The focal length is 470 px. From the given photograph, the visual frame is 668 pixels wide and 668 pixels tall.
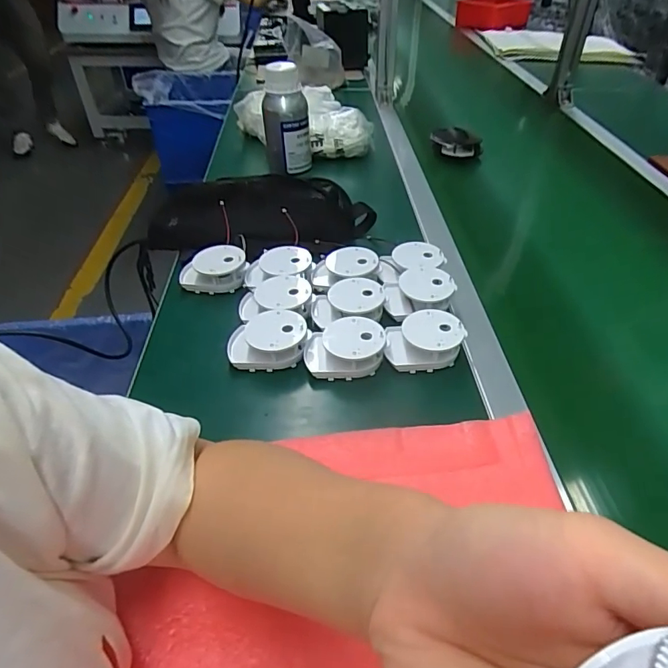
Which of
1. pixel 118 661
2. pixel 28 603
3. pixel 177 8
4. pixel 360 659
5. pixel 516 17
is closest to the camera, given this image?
pixel 28 603

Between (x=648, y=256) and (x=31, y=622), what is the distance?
3.222 ft

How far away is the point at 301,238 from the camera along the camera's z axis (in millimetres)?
677

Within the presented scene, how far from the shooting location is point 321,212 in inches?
26.70

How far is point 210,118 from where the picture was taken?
1841 millimetres

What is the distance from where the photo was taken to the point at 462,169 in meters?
0.940

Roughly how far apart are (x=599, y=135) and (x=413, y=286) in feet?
2.330

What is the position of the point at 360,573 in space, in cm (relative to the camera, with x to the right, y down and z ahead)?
(0.9, 8.5, 16.5)

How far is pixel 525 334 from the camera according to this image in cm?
105.0

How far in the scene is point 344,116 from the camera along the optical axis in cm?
90.6

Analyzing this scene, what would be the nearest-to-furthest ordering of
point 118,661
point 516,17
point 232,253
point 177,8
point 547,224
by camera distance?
point 118,661 → point 232,253 → point 547,224 → point 516,17 → point 177,8

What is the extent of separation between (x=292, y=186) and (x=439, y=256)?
0.759 ft

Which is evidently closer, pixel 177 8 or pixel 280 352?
pixel 280 352

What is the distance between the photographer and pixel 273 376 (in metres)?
0.498

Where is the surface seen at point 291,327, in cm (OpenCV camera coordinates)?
(-4.3, -0.6, 49.5)

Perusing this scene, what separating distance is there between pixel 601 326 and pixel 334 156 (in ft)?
2.102

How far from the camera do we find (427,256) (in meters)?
0.592

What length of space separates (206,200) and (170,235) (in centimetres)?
7.4

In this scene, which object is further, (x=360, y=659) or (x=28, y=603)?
(x=360, y=659)

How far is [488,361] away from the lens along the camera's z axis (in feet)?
1.646

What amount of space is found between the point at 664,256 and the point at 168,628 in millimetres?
929

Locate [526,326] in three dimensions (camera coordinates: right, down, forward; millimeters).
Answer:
(432, -17, 1043)

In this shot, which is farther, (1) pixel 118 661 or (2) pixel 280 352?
(2) pixel 280 352
